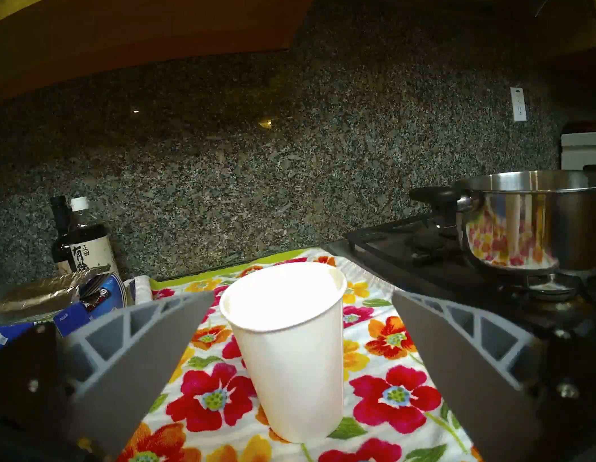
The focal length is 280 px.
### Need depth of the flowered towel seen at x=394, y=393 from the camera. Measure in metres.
0.208 metres.

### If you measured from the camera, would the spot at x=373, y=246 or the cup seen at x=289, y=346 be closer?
The cup seen at x=289, y=346.

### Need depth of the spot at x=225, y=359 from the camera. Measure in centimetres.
28.9 centimetres.

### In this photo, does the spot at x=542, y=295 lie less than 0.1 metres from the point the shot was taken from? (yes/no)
No.

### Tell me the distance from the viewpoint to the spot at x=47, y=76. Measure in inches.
16.6 inches.

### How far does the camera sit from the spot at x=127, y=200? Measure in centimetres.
54.2 centimetres.

